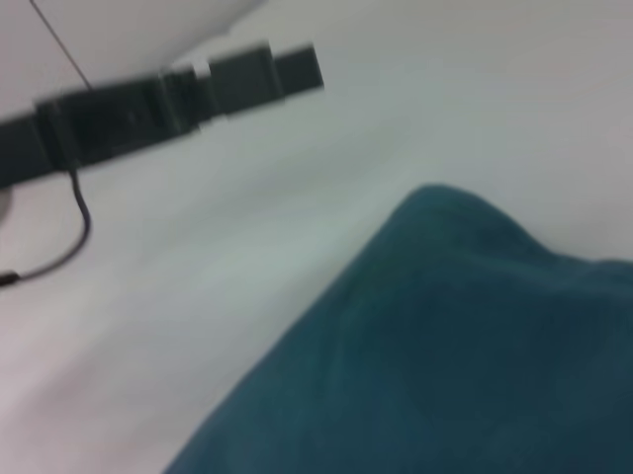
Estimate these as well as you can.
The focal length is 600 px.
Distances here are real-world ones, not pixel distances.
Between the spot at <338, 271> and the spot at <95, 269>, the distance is 22 centimetres.
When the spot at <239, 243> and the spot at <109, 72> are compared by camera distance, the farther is the spot at <109, 72>.
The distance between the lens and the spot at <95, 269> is 47 centimetres.
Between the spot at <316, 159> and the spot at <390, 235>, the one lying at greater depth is the spot at <316, 159>.
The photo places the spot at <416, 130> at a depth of 44 centimetres.
